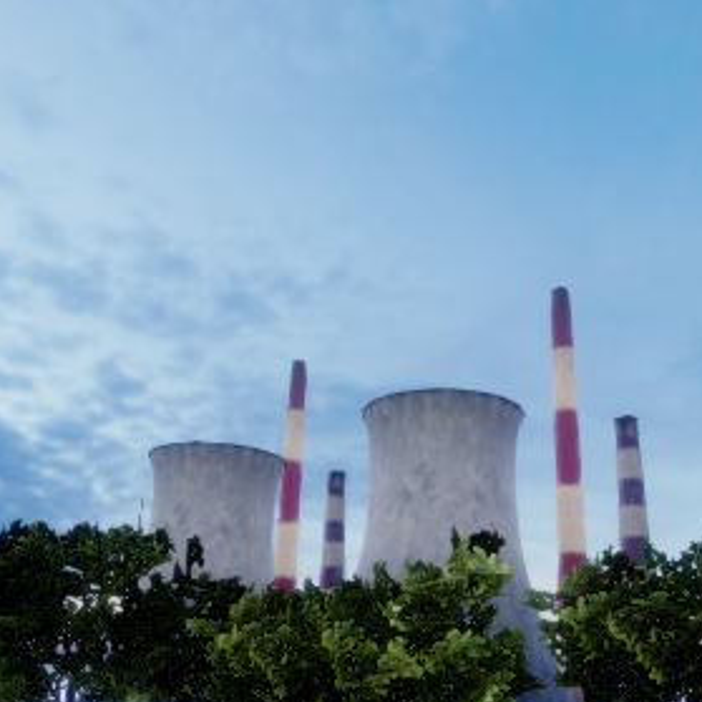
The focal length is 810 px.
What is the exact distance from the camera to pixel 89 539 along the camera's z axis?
1152 inches

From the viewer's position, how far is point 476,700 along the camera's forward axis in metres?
14.3

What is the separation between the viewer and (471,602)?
15873mm

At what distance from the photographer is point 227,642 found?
18.0 metres

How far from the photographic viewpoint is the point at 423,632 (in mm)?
14807

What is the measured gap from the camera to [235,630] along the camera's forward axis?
712 inches
